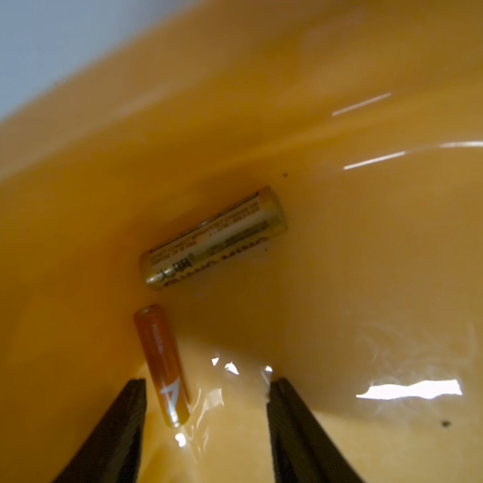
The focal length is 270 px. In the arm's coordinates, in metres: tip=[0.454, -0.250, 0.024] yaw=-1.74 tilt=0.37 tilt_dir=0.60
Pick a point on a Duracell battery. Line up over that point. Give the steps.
Duracell battery: pixel (157, 343)
Going straight down, the gripper lands at: (214, 374)
Gap right in the image ~ -0.020 m
Gap up in the image ~ 0.013 m
Image right, in the arm's axes = (cos(yaw), sin(yaw)) = (cos(-1.74), sin(-1.74)) = (-0.168, -0.986)
Image up, in the arm's axes = (-sin(yaw), cos(yaw)) = (0.986, -0.168)
Move = gap right * image right + gap up * image up = -0.020 * (-0.168, -0.986) + 0.013 * (0.986, -0.168) = (0.016, 0.018) m
Goal = tip + move = (0.454, -0.250) + (0.016, 0.018) = (0.470, -0.232) m
Distance to move = sqrt(0.016**2 + 0.018**2) = 0.024 m
Lined up before moving (within 0.02 m)? 0.024 >= 0.02, so no
